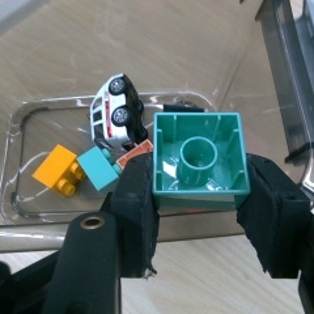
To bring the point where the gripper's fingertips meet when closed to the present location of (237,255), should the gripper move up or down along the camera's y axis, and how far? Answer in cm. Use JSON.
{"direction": "down", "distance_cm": 7.5}

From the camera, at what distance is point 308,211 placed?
67 millimetres

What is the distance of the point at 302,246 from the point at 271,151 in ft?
0.318

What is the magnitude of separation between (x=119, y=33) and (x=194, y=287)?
0.219 m

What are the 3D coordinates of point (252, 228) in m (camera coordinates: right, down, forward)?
(0.028, 0.021, 0.083)

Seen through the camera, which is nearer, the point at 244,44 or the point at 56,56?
the point at 244,44

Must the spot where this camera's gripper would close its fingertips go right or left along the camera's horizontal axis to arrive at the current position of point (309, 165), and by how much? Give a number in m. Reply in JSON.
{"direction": "right", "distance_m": 0.051}

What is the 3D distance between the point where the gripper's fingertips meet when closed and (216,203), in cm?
2.5

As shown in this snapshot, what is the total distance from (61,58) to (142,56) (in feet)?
0.227

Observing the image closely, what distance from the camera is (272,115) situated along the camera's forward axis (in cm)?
15.7

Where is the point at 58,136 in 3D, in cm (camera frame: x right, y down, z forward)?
(-9.1, -1.9, 26.9)

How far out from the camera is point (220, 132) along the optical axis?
9.9 cm

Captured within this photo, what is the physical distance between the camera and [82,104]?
0.276 meters

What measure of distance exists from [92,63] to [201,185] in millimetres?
204

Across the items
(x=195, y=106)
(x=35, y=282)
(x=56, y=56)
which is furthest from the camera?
(x=195, y=106)

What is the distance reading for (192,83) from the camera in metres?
0.273

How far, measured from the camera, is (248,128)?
194mm

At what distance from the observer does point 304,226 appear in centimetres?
6.8

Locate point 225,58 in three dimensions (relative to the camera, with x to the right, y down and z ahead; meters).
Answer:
(0.054, -0.078, 0.220)

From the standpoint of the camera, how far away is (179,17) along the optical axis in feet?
0.716

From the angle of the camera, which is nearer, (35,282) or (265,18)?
(35,282)

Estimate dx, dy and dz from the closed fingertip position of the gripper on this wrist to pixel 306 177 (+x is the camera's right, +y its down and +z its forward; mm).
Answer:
(48, 2, 6)

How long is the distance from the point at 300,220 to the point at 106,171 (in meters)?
0.168

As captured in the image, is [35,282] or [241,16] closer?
[35,282]

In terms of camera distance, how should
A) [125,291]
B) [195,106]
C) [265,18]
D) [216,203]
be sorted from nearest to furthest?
[216,203], [265,18], [125,291], [195,106]

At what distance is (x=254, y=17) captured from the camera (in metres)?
0.174

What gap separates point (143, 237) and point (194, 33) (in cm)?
19.3
